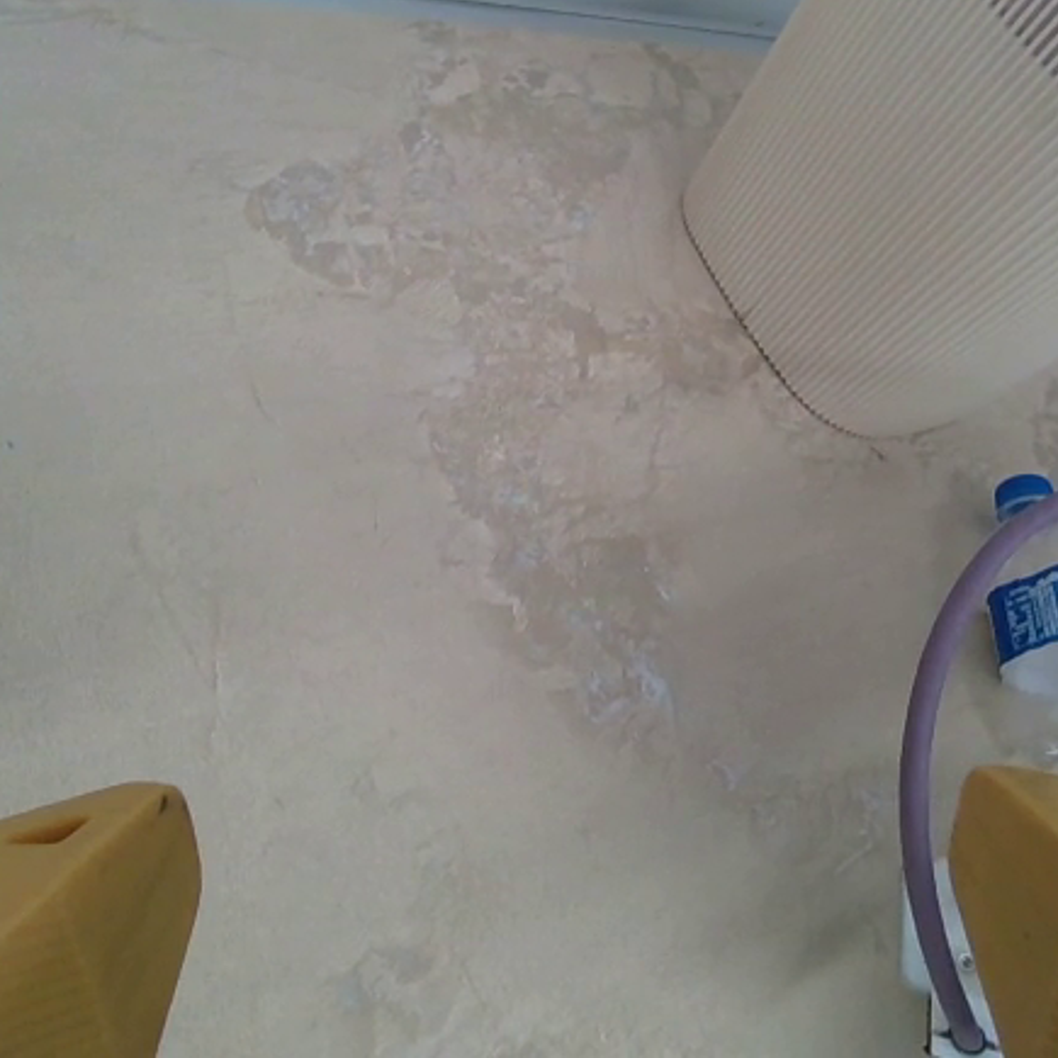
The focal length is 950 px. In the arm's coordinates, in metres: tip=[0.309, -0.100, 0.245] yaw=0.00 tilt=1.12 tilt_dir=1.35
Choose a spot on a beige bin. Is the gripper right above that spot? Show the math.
Beige bin: at (995, 134)
Where the gripper would land: (227, 1021)
Gap right in the image ≈ 0.214 m
Gap up in the image ≈ 0.306 m
Image right, in the arm's axes = (cos(yaw), sin(yaw)) = (cos(0.00), sin(0.00)) = (1.000, 0.000)
Image up, in the arm's axes = (-sin(yaw), cos(yaw)) = (0.000, 1.000)
Move = gap right × image right + gap up × image up = 0.214 × (1.000, 0.000) + 0.306 × (0.000, 1.000) = (0.214, 0.306) m
Goal = tip + move = (0.309, -0.100) + (0.214, 0.306) = (0.523, 0.206) m
Distance to move = √(0.214² + 0.306²) = 0.373 m
Lined up (within 0.02 m)? 0.373 ≥ 0.02, so no
